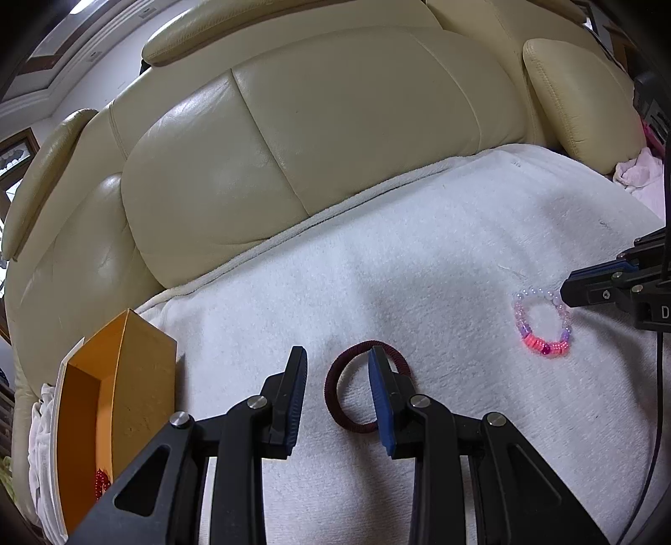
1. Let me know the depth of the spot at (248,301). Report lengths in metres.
0.231 m.
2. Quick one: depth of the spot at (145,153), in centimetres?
26.5 cm.
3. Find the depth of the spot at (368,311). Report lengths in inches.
6.9 in.
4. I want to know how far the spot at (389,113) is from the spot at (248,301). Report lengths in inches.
10.4 in.
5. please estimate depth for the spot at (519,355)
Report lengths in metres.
0.118 m.
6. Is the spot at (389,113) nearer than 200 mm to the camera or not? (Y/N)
N.
